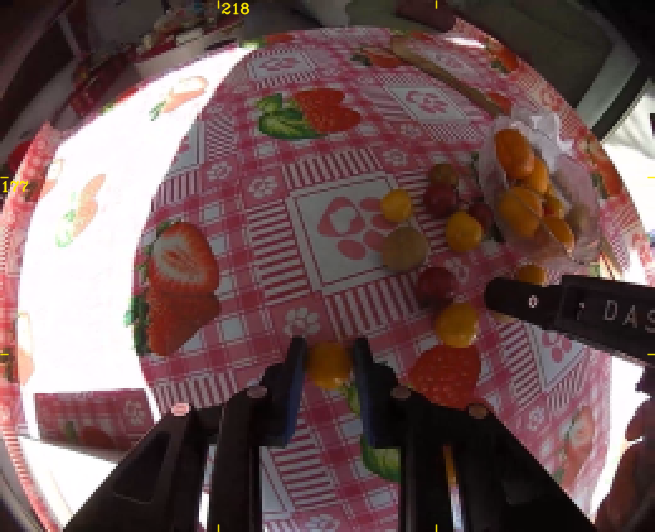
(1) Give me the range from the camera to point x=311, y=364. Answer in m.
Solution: 0.117 m
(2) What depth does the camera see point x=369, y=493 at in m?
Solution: 0.102 m
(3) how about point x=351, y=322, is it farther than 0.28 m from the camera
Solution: no
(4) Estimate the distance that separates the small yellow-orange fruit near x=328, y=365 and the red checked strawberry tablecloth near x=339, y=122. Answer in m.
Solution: 0.180 m
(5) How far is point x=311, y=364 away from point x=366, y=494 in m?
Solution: 0.086 m
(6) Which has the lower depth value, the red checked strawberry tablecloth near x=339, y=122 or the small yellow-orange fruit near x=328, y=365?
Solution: the small yellow-orange fruit
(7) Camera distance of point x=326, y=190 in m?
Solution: 0.156 m
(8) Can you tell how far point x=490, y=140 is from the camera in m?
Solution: 0.126 m
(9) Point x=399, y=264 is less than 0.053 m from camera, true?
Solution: no
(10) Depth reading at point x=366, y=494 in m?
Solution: 0.102 m
